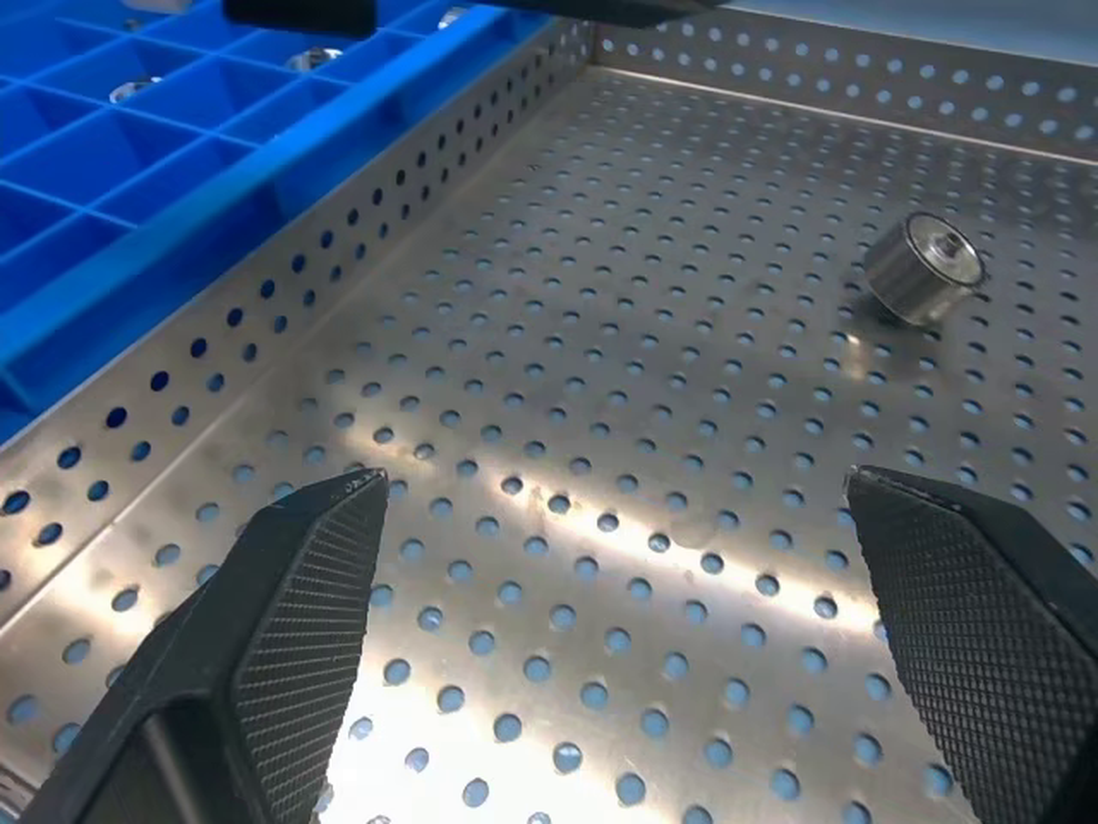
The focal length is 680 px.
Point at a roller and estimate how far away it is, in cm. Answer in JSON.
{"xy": [922, 268], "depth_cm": 25.7}
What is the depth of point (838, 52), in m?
0.385
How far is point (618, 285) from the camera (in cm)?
29.6
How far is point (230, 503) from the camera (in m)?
0.220
